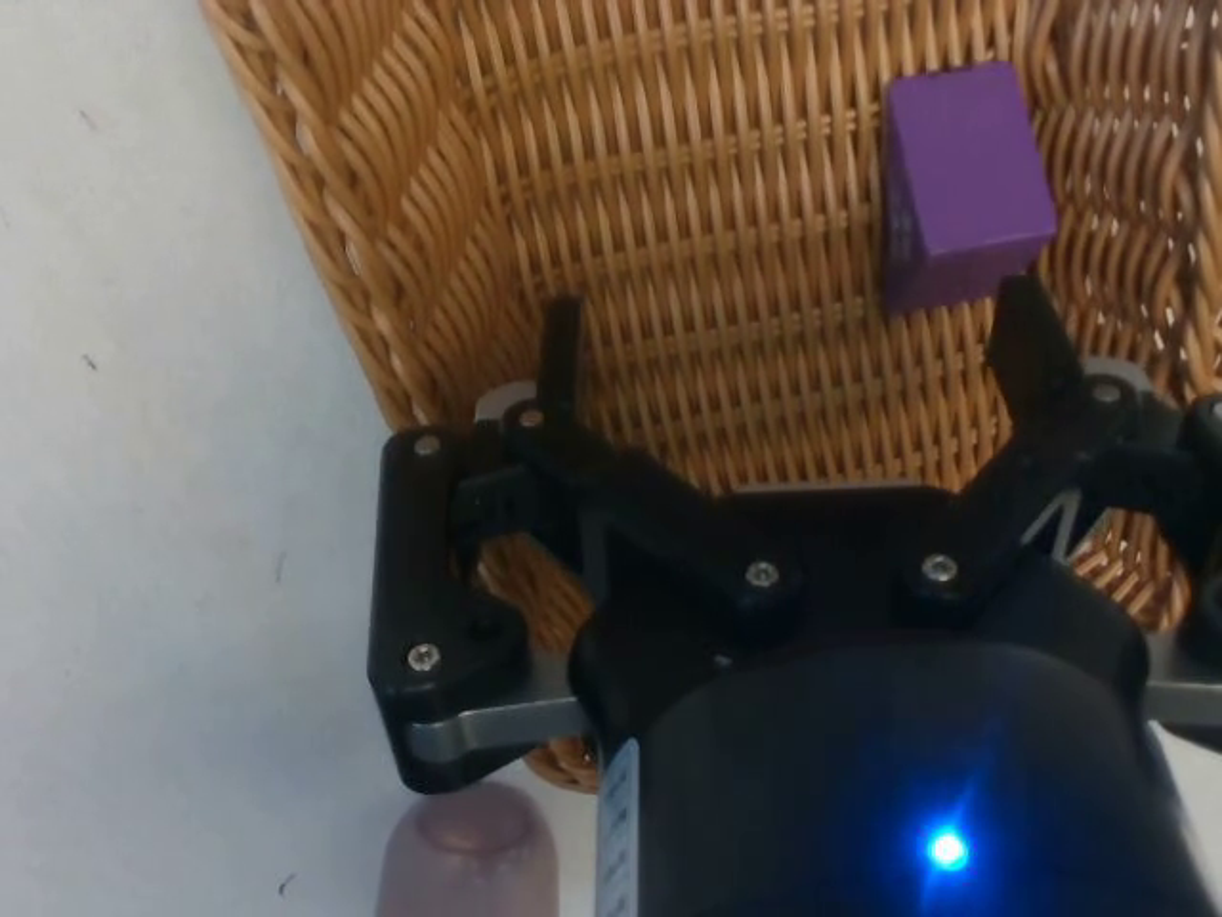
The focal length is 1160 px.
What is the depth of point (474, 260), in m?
0.272
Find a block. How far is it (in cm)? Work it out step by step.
Pixel: (965, 182)
Opposite edges: (936, 73), (976, 298)
Span in the image = √((976 - 936)² + (298 - 73)²) = 229 px
Physical span ≈ 5.7 cm
Depth = focal length · physical span / span in the image = 1160 · 5.7 / 229 = 28.9 cm
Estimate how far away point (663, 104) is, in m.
0.272
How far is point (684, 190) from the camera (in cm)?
28.5
